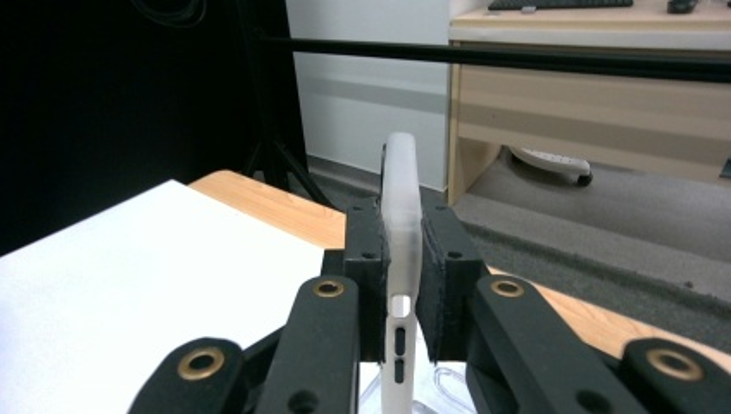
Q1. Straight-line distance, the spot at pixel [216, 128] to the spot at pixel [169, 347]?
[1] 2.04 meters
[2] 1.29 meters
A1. [2]

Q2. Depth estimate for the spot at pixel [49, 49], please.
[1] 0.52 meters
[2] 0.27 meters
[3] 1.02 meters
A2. [3]

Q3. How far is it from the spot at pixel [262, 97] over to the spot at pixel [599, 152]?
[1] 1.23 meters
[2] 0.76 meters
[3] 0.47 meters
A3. [1]

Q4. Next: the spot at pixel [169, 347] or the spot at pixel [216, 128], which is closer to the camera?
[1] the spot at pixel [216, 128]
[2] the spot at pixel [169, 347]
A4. [2]

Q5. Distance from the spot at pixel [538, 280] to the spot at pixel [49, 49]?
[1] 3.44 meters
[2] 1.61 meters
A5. [2]

